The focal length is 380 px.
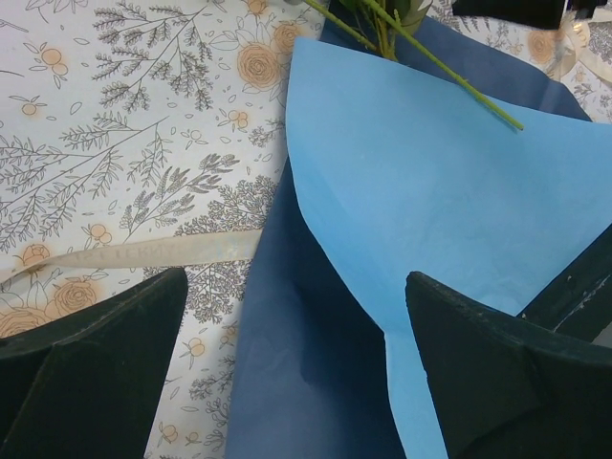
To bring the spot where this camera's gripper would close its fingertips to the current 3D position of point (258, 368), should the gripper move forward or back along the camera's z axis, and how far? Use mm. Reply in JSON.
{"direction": "forward", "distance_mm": 144}

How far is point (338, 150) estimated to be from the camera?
34.8cm

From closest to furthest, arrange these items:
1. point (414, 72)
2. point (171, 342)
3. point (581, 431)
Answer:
point (581, 431), point (171, 342), point (414, 72)

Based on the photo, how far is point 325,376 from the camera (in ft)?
1.026

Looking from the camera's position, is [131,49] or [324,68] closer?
[131,49]

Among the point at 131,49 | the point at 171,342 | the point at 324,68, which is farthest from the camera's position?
the point at 324,68

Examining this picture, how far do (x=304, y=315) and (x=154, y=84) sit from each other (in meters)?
0.224

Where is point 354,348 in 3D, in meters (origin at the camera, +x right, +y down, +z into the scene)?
(0.049, 0.102, 0.331)

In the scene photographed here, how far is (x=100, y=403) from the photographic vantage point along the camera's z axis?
86 millimetres

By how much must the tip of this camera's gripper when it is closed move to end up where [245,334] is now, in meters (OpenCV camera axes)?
(-0.041, 0.063, 0.149)

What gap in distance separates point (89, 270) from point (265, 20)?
10.06 inches

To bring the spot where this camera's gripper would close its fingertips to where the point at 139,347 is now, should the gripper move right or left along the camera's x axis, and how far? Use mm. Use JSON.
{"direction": "left", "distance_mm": 44}

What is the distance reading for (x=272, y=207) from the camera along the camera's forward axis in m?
0.323

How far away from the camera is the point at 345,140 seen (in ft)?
1.138

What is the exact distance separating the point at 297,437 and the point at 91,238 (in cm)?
22.1

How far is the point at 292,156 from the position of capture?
1.039 ft

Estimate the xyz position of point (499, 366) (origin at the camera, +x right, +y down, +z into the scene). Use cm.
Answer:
(4.4, 2.9, 8.1)

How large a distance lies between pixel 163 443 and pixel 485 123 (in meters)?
0.423

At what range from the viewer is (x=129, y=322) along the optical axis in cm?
10.0

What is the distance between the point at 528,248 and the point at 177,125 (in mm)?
384

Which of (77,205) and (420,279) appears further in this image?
(77,205)

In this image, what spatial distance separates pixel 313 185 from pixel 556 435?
0.275 metres

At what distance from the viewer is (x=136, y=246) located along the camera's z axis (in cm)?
28.9

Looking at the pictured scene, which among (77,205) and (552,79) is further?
(552,79)

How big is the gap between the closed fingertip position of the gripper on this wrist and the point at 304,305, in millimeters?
178

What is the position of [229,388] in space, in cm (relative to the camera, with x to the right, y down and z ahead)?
(-5.8, 13.0, 31.2)

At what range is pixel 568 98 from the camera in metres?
0.427
